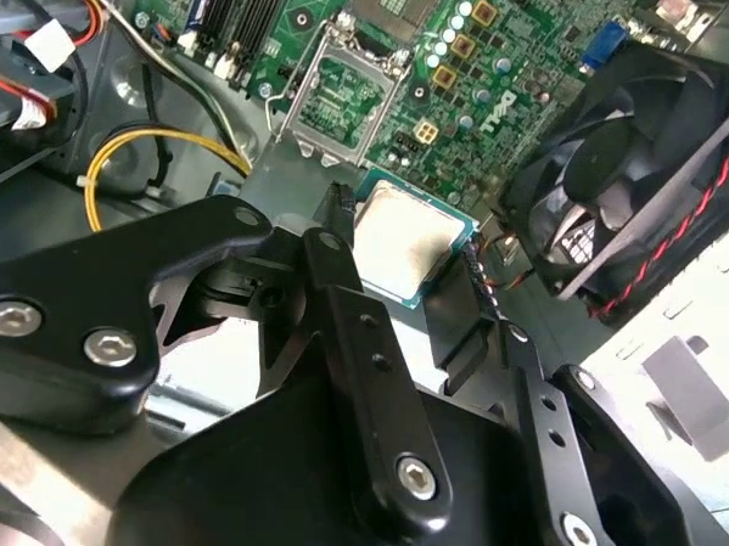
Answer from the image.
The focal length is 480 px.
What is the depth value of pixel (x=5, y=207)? About 0.27 metres from the camera.
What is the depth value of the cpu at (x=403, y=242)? About 0.15 metres from the camera.
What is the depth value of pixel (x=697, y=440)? About 0.27 metres from the camera.
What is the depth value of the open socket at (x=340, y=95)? About 0.28 metres from the camera.
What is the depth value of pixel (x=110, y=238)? About 0.08 metres from the camera.
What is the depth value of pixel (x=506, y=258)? About 0.28 metres from the camera.
